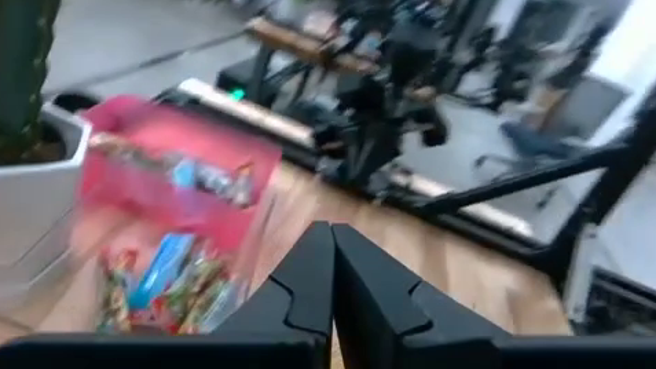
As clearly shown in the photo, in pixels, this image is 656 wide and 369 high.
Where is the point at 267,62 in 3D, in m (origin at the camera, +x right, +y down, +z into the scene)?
(-0.269, -0.538, 1.937)

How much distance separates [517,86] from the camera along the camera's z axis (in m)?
1.719

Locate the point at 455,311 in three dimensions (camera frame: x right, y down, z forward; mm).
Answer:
(18, 18, 66)

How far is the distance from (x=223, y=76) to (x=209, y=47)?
6.006 feet

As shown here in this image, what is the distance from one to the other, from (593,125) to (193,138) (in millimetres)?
4312

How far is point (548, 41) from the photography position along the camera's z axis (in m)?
4.347

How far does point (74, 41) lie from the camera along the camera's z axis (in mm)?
2795

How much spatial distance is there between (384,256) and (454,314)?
21 mm

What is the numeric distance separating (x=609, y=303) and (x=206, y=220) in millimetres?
718

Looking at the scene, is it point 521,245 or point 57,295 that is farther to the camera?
point 521,245

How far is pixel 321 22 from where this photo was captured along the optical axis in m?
2.114

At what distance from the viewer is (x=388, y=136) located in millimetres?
581

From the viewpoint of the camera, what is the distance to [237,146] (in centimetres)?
68.0

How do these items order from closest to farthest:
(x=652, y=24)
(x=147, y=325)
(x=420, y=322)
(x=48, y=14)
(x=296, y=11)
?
(x=420, y=322), (x=48, y=14), (x=147, y=325), (x=296, y=11), (x=652, y=24)

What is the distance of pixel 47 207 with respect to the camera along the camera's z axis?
0.338 metres

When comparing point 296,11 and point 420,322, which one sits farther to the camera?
point 296,11

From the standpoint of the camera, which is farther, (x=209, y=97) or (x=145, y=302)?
(x=209, y=97)

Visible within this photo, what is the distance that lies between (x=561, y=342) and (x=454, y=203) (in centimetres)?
79.2

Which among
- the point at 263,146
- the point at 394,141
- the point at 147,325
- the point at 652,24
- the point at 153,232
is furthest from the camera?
the point at 652,24

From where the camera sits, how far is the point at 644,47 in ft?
13.728

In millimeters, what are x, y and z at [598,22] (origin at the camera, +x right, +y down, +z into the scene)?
(2499, -1499, 4219)

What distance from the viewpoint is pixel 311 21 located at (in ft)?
6.801
